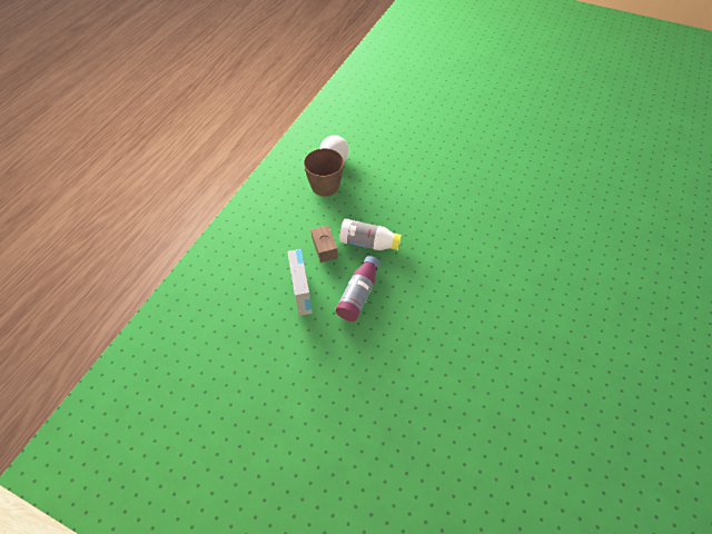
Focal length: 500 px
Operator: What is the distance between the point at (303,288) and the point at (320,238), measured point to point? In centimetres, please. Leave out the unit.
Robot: 15.1
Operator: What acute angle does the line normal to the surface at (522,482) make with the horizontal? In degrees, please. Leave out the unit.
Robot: 90
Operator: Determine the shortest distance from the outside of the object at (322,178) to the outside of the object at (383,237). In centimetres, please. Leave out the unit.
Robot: 9.2
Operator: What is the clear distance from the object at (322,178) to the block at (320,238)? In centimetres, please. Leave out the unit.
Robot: 9.8
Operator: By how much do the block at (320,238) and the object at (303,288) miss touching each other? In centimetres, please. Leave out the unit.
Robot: 3.6
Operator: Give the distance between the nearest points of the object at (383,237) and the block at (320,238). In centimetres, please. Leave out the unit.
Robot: 1.2
